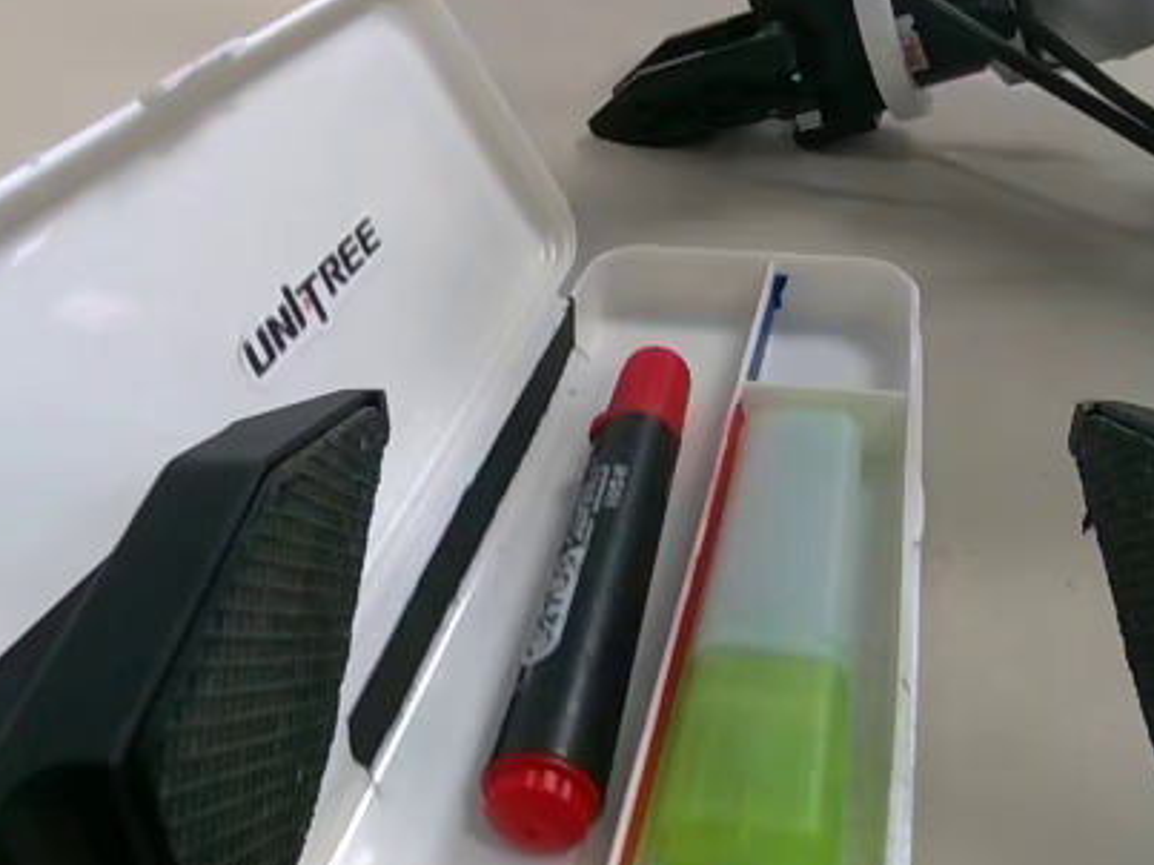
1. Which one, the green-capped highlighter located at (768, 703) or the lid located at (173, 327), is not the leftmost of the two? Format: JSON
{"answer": "the green-capped highlighter"}
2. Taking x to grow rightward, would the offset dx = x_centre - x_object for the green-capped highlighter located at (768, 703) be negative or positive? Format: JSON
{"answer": "negative"}
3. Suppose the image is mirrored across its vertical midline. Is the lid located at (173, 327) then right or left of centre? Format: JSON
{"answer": "right"}
